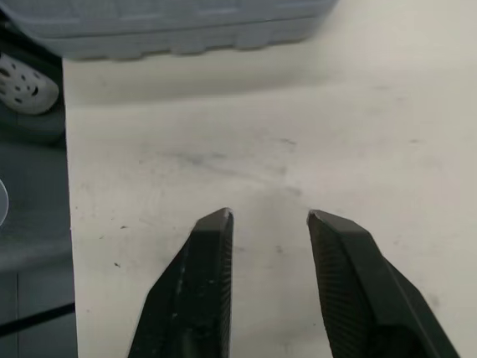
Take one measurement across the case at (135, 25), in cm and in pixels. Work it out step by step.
Actual span: about 11.1 cm
Endpoints: (16, 25), (318, 25)
Span in pixels = 318 - 16 = 302 px
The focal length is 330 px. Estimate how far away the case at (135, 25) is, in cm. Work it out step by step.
Depth = focal length * actual span / span in pixels = 330 * 11.1 / 302 = 12.1 cm
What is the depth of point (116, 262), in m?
0.130
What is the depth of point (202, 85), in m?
0.141
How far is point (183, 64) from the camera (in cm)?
14.1
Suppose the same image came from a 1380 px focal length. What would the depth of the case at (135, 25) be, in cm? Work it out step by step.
Depth = focal length * actual span / span in pixels = 1380 * 11.1 / 302 = 50.7 cm
